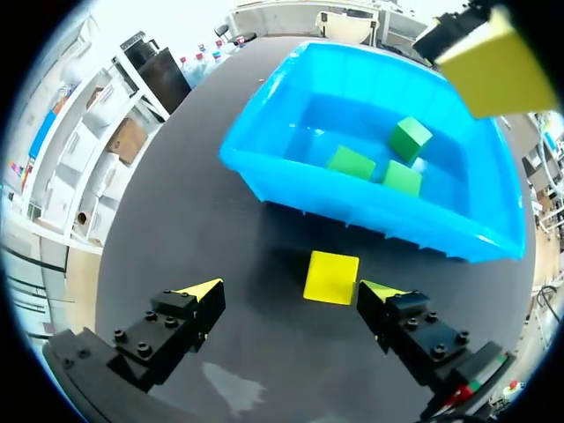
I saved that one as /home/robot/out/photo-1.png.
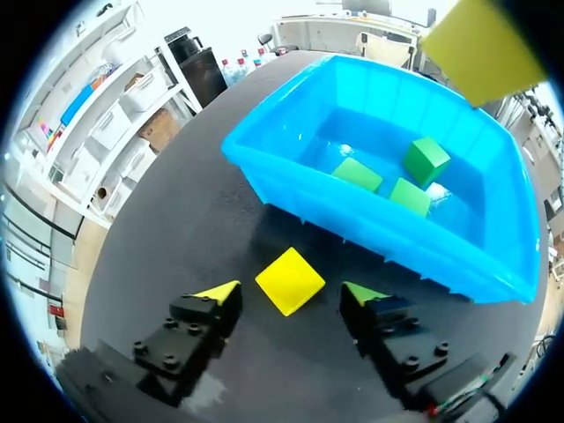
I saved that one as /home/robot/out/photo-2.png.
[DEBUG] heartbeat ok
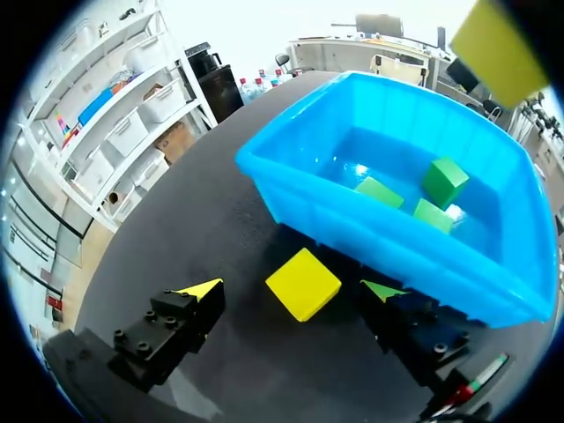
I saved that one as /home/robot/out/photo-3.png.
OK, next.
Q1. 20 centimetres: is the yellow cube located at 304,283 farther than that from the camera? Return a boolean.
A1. false

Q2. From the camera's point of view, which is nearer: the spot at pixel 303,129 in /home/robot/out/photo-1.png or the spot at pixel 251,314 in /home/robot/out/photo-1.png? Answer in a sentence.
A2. Looking at the spot at pixel 303,129 in /home/robot/out/photo-1.png and the spot at pixel 251,314 in /home/robot/out/photo-1.png, what sits nearer the lens is the spot at pixel 251,314 in /home/robot/out/photo-1.png.

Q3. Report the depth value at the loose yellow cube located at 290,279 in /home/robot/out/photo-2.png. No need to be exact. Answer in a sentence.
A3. The range from the camera to the loose yellow cube located at 290,279 in /home/robot/out/photo-2.png is 10 centimetres.

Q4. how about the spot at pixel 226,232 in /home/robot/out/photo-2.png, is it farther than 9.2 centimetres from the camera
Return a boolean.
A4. true

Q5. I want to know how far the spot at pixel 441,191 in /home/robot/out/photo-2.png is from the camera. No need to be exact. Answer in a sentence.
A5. By my estimate, the spot at pixel 441,191 in /home/robot/out/photo-2.png is 13 centimetres from the camera.

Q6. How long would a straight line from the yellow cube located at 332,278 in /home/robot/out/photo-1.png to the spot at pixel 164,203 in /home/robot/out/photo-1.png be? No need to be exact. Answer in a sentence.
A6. The direct distance between the yellow cube located at 332,278 in /home/robot/out/photo-1.png and the spot at pixel 164,203 in /home/robot/out/photo-1.png works out to 19 centimetres.

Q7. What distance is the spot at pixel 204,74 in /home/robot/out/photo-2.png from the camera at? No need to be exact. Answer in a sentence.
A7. The distance between the lens and the spot at pixel 204,74 in /home/robot/out/photo-2.png is 101 centimetres.

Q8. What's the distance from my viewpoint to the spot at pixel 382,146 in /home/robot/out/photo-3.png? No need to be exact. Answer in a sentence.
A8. The z-distance from the camera to the spot at pixel 382,146 in /home/robot/out/photo-3.png is 17 centimetres.

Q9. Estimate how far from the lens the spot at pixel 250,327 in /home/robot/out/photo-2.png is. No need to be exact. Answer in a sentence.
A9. The depth of the spot at pixel 250,327 in /home/robot/out/photo-2.png is 12 centimetres.

